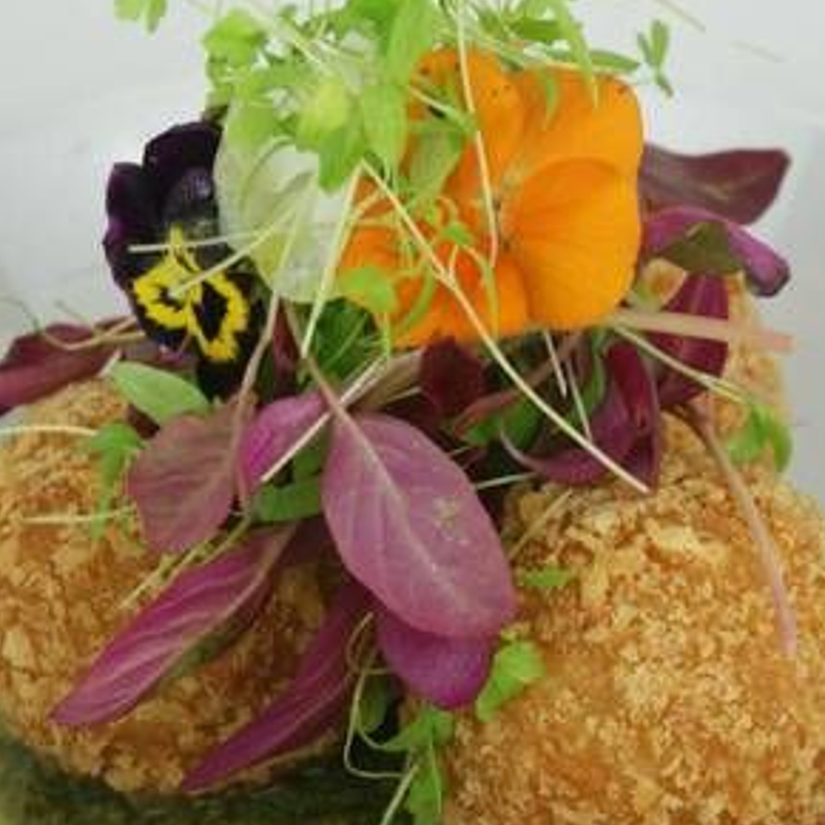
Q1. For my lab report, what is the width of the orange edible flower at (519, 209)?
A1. Approximately 1.5 in

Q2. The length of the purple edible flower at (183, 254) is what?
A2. Approximately 1.2 in

